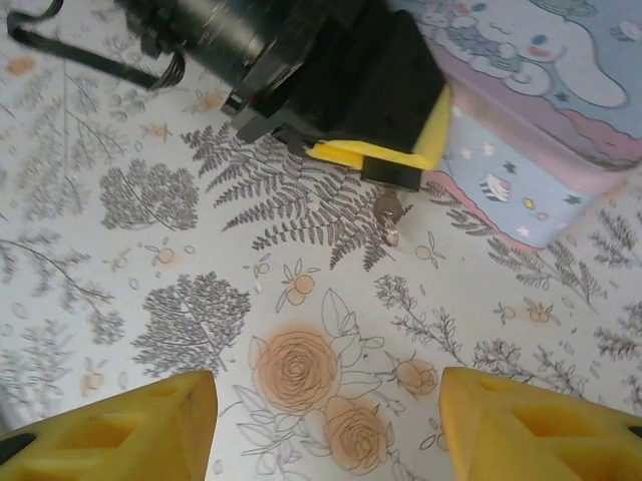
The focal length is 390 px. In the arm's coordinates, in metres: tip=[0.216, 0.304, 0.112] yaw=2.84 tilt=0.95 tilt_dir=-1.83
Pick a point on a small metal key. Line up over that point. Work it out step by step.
Small metal key: at (389, 215)
Going straight down, the gripper lands at: (340, 421)
Error right in the image ≈ 0.033 m
Error up in the image ≈ 0.107 m
Image right, in the arm's axes = (cos(yaw), sin(yaw)) = (cos(2.84), sin(2.84)) = (-0.955, 0.297)
Image up, in the arm's axes = (-sin(yaw), cos(yaw)) = (-0.297, -0.955)
Move = error right × image right + error up × image up = 0.033 × (-0.955, 0.297) + 0.107 × (-0.297, -0.955) = (-0.063, -0.092) m
Target = tip + move = (0.216, 0.304) + (-0.063, -0.092) = (0.153, 0.212) m
Distance to move = √((-0.063)² + (-0.092)²) = 0.112 m
Lined up before the move (within 0.02 m)? 0.112 ≥ 0.02, so no
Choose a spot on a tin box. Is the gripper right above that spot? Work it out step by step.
Tin box: at (542, 120)
Going straight down, the gripper lands at: (340, 421)
Error right in the image ≈ 0.088 m
Error up in the image ≈ 0.103 m
Image right, in the arm's axes = (cos(yaw), sin(yaw)) = (cos(2.84), sin(2.84)) = (-0.955, 0.297)
Image up, in the arm's axes = (-sin(yaw), cos(yaw)) = (-0.297, -0.955)
Move = error right × image right + error up × image up = 0.088 × (-0.955, 0.297) + 0.103 × (-0.297, -0.955) = (-0.115, -0.072) m
Target = tip + move = (0.216, 0.304) + (-0.115, -0.072) = (0.101, 0.232) m
Distance to move = √((-0.115)² + (-0.072)²) = 0.136 m
Lined up (within 0.02 m)? 0.136 ≥ 0.02, so no
